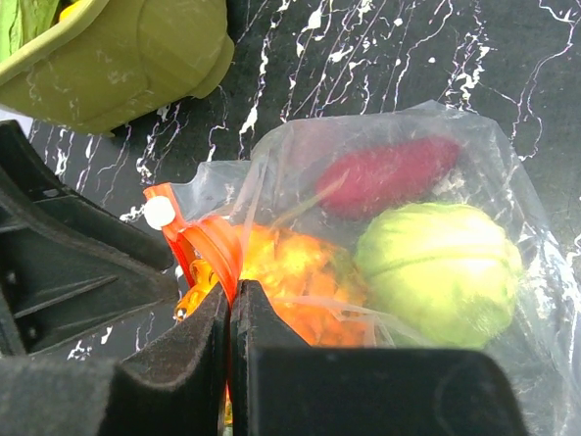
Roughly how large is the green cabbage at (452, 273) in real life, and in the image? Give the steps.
Actual size ≈ 9.1 cm
Edge pixels: (370, 226), (514, 309)
Apparent size = √((514 − 370)² + (309 − 226)²) = 166 px
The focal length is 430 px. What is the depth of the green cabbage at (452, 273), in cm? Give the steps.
Distance from the camera = focal length × actual size ÷ apparent size = 430 × 9.1 ÷ 166 = 23.6 cm
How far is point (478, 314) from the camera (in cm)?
23.3
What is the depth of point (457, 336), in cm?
23.5
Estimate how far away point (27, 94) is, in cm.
38.2
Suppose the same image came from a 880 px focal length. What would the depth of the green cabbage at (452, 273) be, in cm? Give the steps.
Distance from the camera = focal length × actual size ÷ apparent size = 880 × 9.1 ÷ 166 = 48.2 cm
